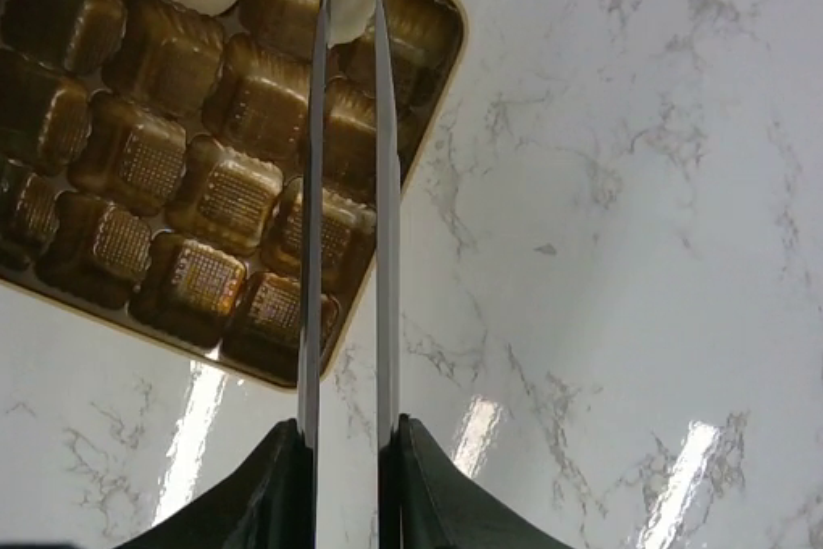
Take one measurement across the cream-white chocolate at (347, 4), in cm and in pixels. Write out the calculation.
Physical span ≈ 1.2 cm
Endpoints: (331, 4), (375, 4)
Apparent span = 375 − 331 = 44 px
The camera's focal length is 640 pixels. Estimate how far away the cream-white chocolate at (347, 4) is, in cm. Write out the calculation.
Distance = focal length × physical span / apparent span = 640 × 1.2 / 44 = 17.5 cm
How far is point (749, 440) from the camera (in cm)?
35.9
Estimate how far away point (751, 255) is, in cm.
33.8
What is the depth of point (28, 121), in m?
0.27
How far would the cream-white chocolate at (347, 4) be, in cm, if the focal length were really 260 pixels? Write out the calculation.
Distance = focal length × physical span / apparent span = 260 × 1.2 / 44 = 7.1 cm
